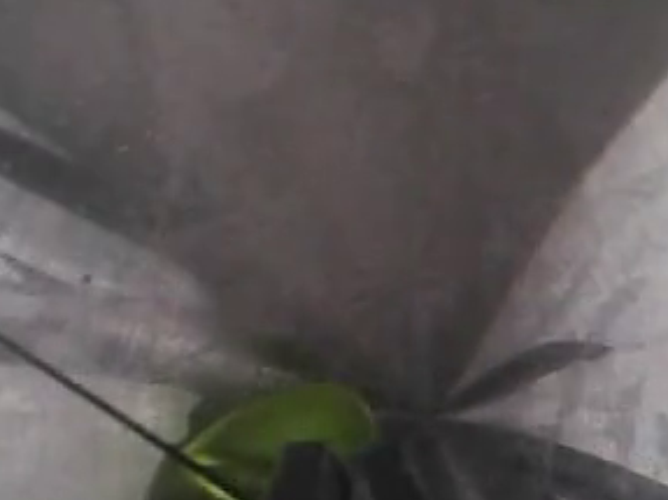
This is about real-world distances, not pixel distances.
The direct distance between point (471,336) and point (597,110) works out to 4.5 centimetres.
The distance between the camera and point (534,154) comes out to 19.6 centimetres.
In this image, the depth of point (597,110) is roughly 19.9 centimetres.
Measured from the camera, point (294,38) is 17.5 centimetres away.
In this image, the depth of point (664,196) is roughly 20.8 centimetres.
